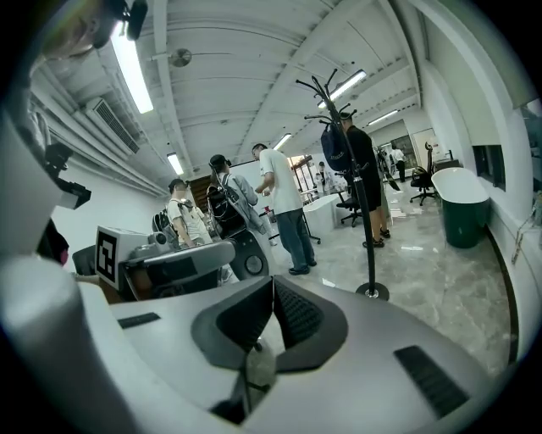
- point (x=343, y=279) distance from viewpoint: 4.0 feet
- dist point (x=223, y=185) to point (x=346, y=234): 7.1 feet
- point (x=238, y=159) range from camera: 14.6 feet
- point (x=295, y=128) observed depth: 12.4 feet
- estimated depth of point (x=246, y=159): 14.9 feet
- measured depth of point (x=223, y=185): 3.5 feet
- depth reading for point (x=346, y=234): 7.0 feet
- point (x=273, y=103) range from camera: 6.9 feet
